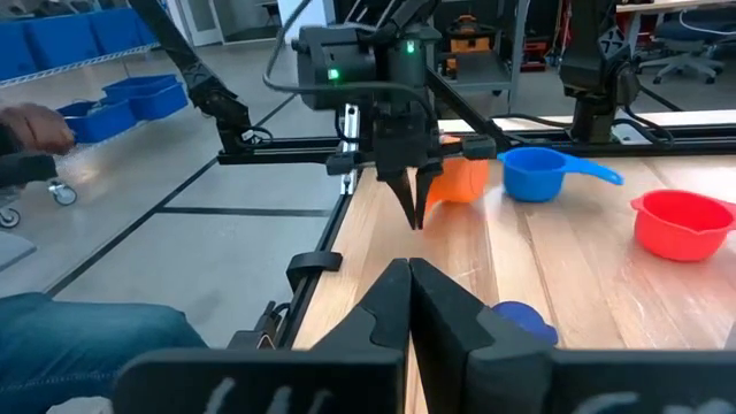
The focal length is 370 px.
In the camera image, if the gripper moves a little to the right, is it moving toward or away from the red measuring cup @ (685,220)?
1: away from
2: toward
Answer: 2
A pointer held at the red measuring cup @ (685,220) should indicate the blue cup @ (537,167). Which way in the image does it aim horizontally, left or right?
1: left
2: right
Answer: 1
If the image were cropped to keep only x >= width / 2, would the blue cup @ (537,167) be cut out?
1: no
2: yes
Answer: 1
